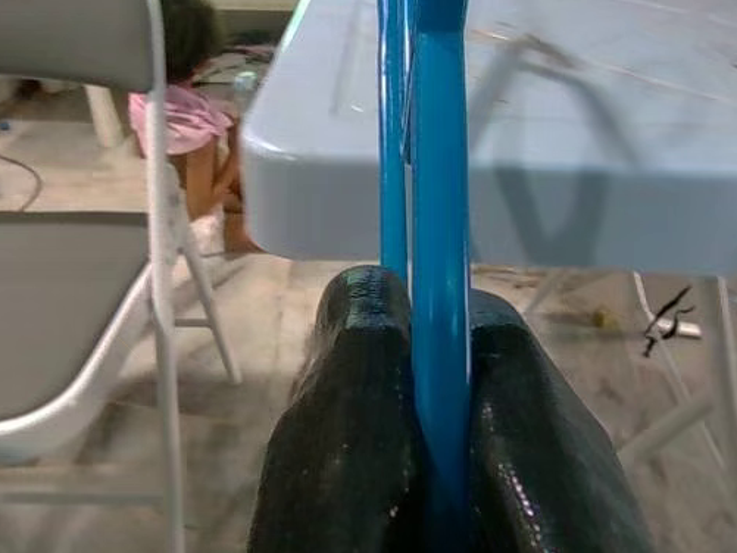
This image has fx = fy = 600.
In terms of distance from the camera, by what margin does point (596, 381) exceed point (698, 515)?
By about 16.7 centimeters.
In terms of distance from the camera, by what margin does point (302, 11) exceed point (540, 109)?
By about 9.8 centimeters.
In terms of distance from the camera, by what margin does point (19, 418) exceed point (317, 86)?
By about 26.1 centimeters.
how far away is point (625, 390) from the camera in this shot
Maybe 102.8 centimeters.
